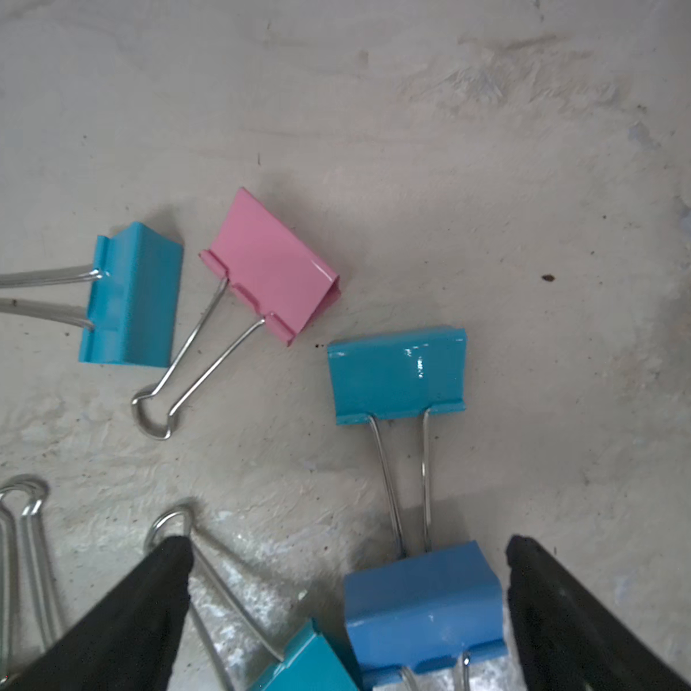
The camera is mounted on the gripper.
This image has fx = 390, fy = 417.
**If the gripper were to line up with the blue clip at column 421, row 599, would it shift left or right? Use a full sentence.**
To center on the blue clip at column 421, row 599, the arm must translate right.

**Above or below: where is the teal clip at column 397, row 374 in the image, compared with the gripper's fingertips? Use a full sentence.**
The teal clip at column 397, row 374 appears above the gripper's fingertips in the image.

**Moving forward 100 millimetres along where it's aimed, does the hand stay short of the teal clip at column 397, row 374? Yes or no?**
No

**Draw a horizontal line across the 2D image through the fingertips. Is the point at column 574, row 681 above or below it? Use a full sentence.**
In the 2D image, the point at column 574, row 681 is below the fingertips.

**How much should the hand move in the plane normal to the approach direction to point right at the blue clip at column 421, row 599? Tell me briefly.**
You'd move 23 millimetres right and 39 millimetres down.

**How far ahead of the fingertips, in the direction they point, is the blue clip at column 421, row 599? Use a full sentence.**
Moving straight along its axis, the tool tip reaches the level of the blue clip at column 421, row 599 after 17 millimetres.

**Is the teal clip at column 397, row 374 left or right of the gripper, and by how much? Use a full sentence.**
The left-right offset of the teal clip at column 397, row 374 with respect to the end effector is 17 millimetres right.

